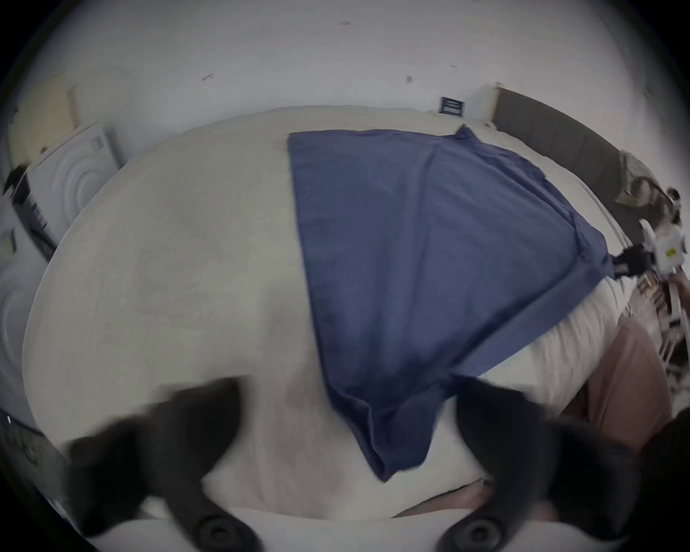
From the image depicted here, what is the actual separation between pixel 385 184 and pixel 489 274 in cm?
16.9

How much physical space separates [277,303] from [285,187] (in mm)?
165

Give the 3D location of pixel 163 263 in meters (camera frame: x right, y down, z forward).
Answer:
(-0.197, -0.014, 0.174)

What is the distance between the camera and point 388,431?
0.316ft

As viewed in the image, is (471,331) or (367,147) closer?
(471,331)

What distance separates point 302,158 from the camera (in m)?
0.296

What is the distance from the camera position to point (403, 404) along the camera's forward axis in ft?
0.352

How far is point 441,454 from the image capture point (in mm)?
95

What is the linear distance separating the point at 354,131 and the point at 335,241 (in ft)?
1.123

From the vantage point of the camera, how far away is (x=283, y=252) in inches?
7.27

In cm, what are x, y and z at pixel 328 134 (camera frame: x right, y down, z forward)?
(-3.4, -28.7, 36.5)

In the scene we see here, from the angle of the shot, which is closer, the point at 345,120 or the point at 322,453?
the point at 322,453

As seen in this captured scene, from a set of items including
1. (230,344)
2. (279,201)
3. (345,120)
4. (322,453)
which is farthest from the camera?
(345,120)

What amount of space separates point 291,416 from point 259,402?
23mm

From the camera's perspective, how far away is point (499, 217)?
0.231 meters

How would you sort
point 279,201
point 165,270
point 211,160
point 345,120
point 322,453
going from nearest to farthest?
point 322,453, point 165,270, point 279,201, point 211,160, point 345,120

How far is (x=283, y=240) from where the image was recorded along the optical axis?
0.193m

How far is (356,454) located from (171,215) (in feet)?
1.105

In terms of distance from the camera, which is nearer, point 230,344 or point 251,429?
point 251,429

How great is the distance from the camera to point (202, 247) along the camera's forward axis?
0.614 ft

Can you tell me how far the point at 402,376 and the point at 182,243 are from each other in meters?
0.252

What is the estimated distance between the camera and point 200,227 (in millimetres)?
205

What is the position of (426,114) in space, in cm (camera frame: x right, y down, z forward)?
(38.1, -76.2, 75.7)
